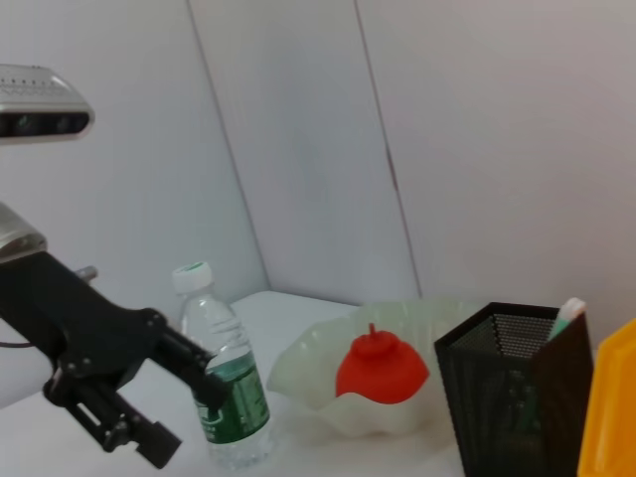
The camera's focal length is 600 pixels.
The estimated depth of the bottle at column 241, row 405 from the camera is 20.0 inches.
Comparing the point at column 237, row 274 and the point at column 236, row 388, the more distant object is the point at column 237, row 274.
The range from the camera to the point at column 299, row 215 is 35.5 inches.
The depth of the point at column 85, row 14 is 34.4 inches.
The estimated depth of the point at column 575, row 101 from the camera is 19.5 inches.
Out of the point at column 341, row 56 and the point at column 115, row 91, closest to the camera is the point at column 341, row 56.
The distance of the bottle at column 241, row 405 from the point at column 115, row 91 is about 23.2 inches.
